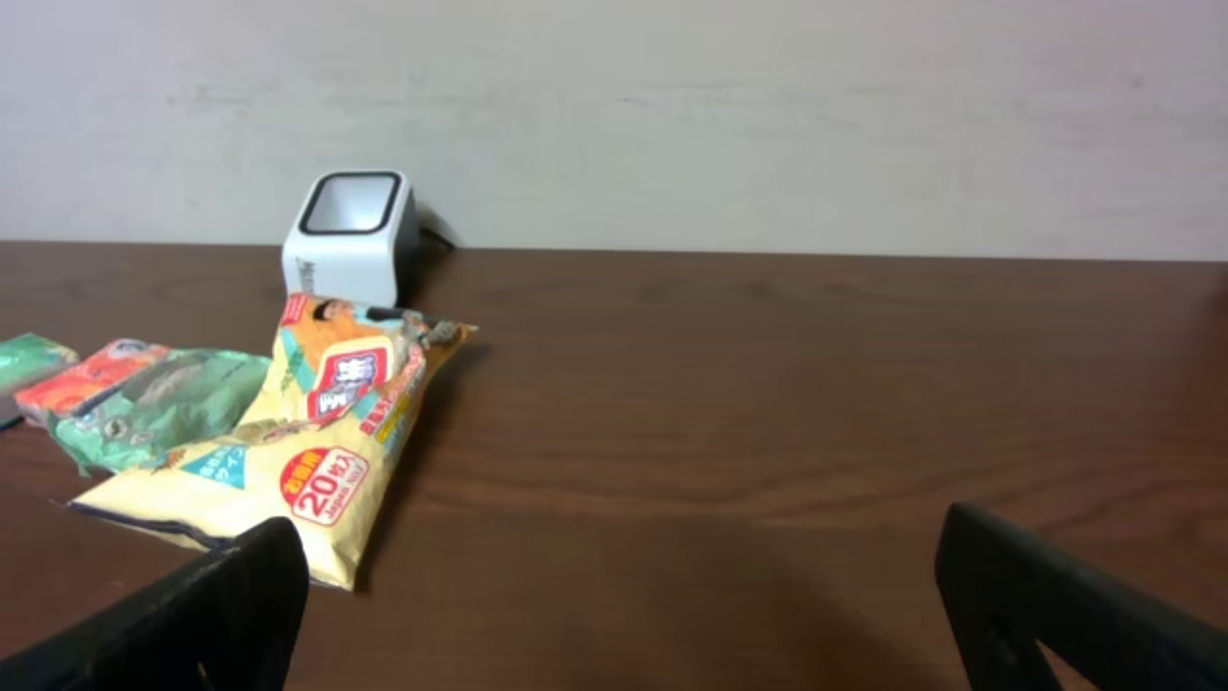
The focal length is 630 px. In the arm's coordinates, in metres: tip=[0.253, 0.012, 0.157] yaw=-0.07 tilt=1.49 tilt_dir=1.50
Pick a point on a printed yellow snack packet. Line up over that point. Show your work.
Printed yellow snack packet: pixel (300, 467)
Going straight down, the gripper lands: below the picture
Gap right in the picture ≈ -0.146 m
Gap up in the picture ≈ 0.157 m
Picture right, in the arm's axes = (cos(yaw), sin(yaw)) = (cos(-0.07), sin(-0.07)) = (0.998, -0.070)
Picture up, in the arm's axes = (-sin(yaw), cos(yaw)) = (0.070, 0.998)
Move = gap right × picture right + gap up × picture up = -0.146 × (0.998, -0.070) + 0.157 × (0.070, 0.998) = (-0.135, 0.167) m
Target = tip + move = (0.253, 0.012) + (-0.135, 0.167) = (0.118, 0.179) m
Distance to move = √((-0.135)² + 0.167²) = 0.215 m
Lined up before the move (within 0.02 m)? 0.215 ≥ 0.02, so no
